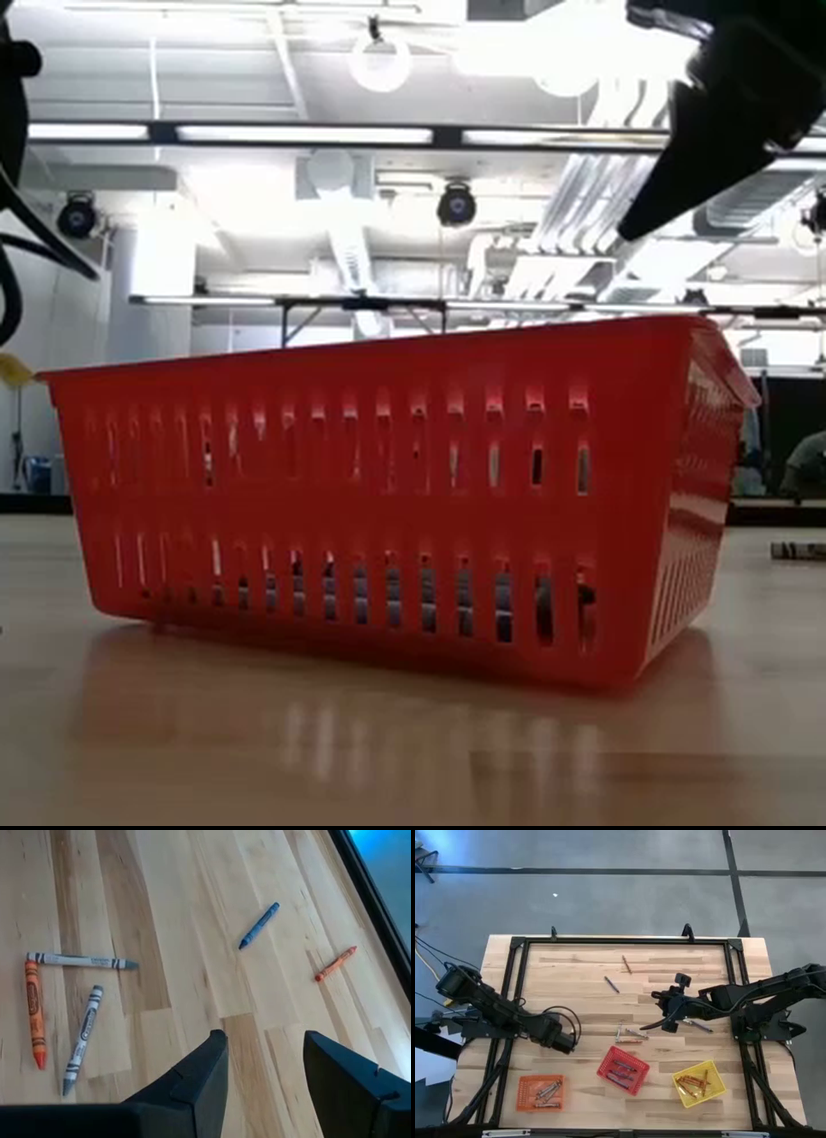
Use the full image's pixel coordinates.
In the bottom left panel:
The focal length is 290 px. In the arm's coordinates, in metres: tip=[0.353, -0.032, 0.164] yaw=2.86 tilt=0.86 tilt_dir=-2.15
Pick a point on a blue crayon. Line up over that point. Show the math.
Blue crayon: at (258, 926)
Where the gripper would land: (191, 1095)
Gap right in the image ≈ 0.063 m
Gap up in the image ≈ 0.196 m
Image right, in the arm's axes = (cos(yaw), sin(yaw)) = (cos(2.86), sin(2.86)) = (-0.961, 0.278)
Image up, in the arm's axes = (-sin(yaw), cos(yaw)) = (-0.278, -0.961)
Move = gap right · image right + gap up · image up = 0.063 · (-0.961, 0.278) + 0.196 · (-0.278, -0.961) = (-0.115, -0.171) m
Goal = tip + move = (0.353, -0.032) + (-0.115, -0.171) = (0.238, -0.203) m
Length of the move = √((-0.115)² + (-0.171)²) = 0.206 m
Lined up already (within 0.02 m)? 0.206 ≥ 0.02, so no
